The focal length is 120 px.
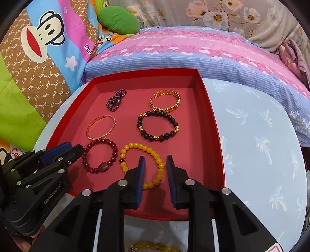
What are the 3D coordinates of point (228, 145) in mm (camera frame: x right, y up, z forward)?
(108, -23, 152)

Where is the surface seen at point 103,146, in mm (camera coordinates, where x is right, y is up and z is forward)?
(-84, -26, 179)

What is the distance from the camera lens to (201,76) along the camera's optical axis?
292 mm

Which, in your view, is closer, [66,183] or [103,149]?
[66,183]

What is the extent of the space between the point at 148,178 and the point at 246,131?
0.569 feet

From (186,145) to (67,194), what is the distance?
203mm

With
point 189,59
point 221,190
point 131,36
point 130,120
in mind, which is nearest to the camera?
point 221,190

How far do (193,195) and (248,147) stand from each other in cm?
14.6

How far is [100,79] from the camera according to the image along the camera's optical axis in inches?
9.61

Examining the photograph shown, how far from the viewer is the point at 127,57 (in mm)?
327

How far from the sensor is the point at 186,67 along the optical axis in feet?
0.965

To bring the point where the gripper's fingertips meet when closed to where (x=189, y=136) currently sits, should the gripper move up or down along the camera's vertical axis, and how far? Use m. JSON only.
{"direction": "up", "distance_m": 0.028}

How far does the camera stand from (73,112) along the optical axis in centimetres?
19.6

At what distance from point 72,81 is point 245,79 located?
21.83 inches

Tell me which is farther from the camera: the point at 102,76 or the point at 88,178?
the point at 102,76

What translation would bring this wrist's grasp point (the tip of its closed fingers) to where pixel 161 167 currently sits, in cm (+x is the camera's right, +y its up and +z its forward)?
(0.6, -1.0, 1.4)

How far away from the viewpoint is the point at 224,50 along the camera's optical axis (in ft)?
1.074

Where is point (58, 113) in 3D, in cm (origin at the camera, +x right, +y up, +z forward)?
(-28.9, 5.0, 26.8)

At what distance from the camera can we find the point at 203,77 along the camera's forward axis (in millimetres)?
292

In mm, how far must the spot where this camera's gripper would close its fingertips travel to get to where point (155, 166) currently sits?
23

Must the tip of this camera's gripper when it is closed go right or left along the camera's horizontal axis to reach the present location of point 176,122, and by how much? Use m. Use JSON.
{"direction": "right", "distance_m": 0.031}

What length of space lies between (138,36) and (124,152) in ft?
2.419

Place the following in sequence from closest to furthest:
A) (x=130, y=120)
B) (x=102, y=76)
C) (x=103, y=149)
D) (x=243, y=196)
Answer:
(x=243, y=196), (x=103, y=149), (x=130, y=120), (x=102, y=76)

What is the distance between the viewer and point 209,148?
13.1cm

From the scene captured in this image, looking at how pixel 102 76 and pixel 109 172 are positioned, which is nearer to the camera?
pixel 109 172

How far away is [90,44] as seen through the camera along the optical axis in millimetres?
382

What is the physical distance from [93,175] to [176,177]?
0.128m
